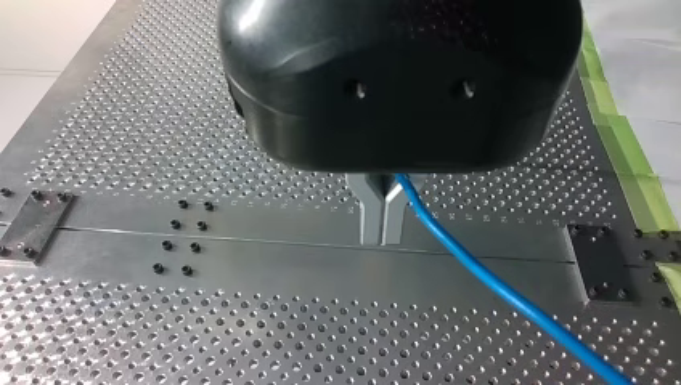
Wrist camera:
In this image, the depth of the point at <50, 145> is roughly sixty-four centimetres.
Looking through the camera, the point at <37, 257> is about fifty-two centimetres away.
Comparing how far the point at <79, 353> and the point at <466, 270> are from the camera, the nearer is the point at <79, 353>.
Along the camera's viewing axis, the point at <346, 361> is forty-six centimetres out.
